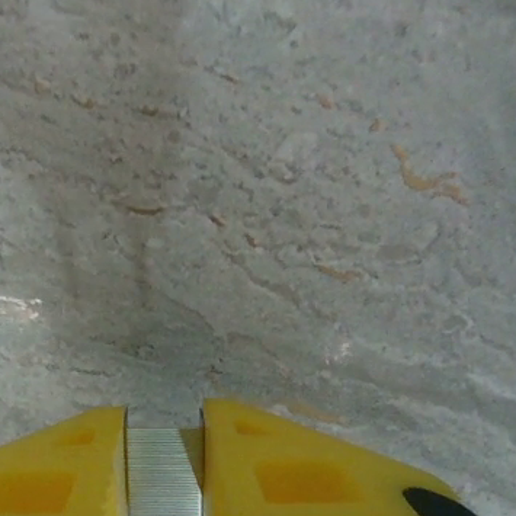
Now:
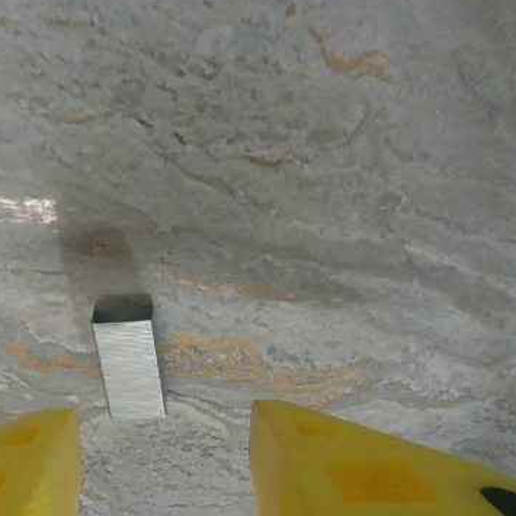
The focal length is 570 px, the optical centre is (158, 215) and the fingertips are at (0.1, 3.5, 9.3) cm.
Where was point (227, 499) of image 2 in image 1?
out of view
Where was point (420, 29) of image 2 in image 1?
[496, 157]
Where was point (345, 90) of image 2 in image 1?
[420, 208]
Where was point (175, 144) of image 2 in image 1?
[244, 246]
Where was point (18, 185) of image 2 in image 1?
[71, 272]
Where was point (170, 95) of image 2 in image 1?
[247, 195]
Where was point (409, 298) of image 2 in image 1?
[467, 432]
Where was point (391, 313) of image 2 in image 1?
[448, 446]
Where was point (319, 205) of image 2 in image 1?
[383, 323]
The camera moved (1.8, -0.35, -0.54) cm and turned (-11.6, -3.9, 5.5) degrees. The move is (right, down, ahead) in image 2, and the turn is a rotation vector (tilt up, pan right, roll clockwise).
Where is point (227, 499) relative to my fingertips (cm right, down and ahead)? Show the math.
Same point in image 1: out of view, so can't triangulate
Depth by eye ~ 14.0 cm
Right of the camera = (x - centre x) * depth / focal length = (227 - 158) * 14.0 / 570 = 1.7 cm
Down from the camera = (y - centre y) * depth / focal length = (499 - 215) * 14.0 / 570 = 7.0 cm
From the fingertips = (right, down, depth) - fingertips = (1.7, 7.0, 14.0) - (0.1, 3.5, 9.3) = (1.6, 3.5, 4.7) cm
Is that point where the fingertips would close? no
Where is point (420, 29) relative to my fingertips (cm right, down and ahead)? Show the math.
Same point in image 1: (496, 157)
Lens distortion: small
With the camera's turn undone = (496, 157) rotated by (11.6, 3.9, -5.5) degrees = (556, -7)
Parallax in x = 556 - 420 = 136 px
Pixels from centre = 556 - 158 = 398 px
Depth = (focal length * move right - pixels from centre * move ahead) / parallax = (570 * 1.8 - 398 * (-0.54)) / 136 = (1026 - (-214.92)) / 136 = 1240.92 / 136 = 9.1 cm
Right of the camera = (x - centre x) * depth / focal length = (420 - 158) * 9.1 / 570 = 4.2 cm
Down from the camera = (y - centre y) * depth / focal length = (29 - 215) * 9.1 / 570 = -3.0 cm
From the fingertips = (right, down, depth) - fingertips = (4.2, -3.0, 9.1) - (0.1, 3.5, 9.3) = (4.1, -6.5, -0.2) cm
Is that point where the fingertips would close? no
